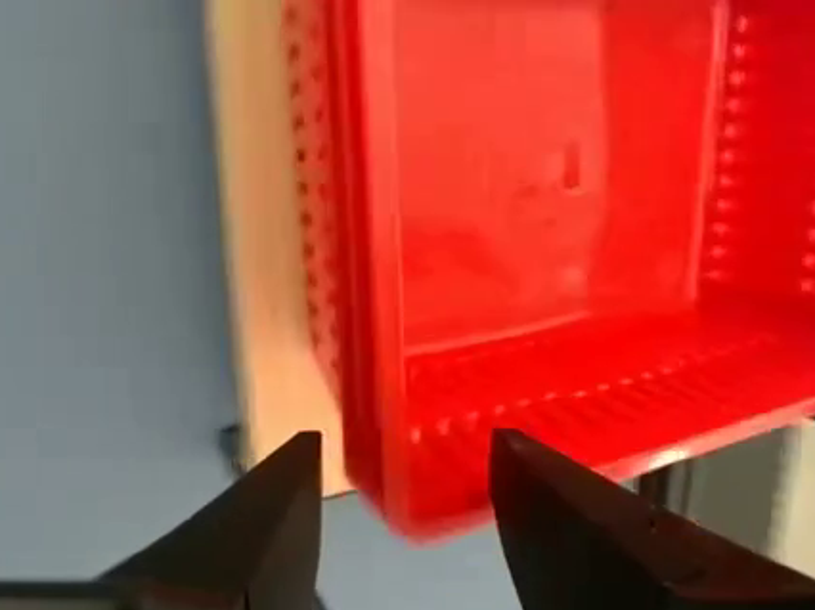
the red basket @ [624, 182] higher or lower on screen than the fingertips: higher
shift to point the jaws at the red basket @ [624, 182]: right 8 centimeters; up 4 centimeters
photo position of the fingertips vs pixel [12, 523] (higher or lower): higher
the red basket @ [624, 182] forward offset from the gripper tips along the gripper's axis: 11 centimeters
